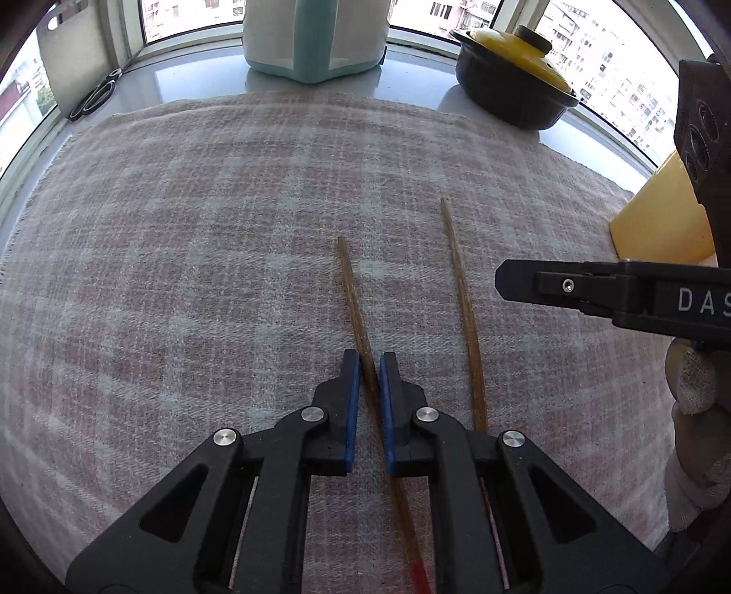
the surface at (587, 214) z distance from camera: 21.6 centimeters
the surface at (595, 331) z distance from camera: 16.0 centimeters
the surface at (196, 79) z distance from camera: 22.0 centimeters
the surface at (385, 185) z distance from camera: 17.5 centimeters
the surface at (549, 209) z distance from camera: 20.1 centimeters
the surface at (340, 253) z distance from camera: 14.9 centimeters
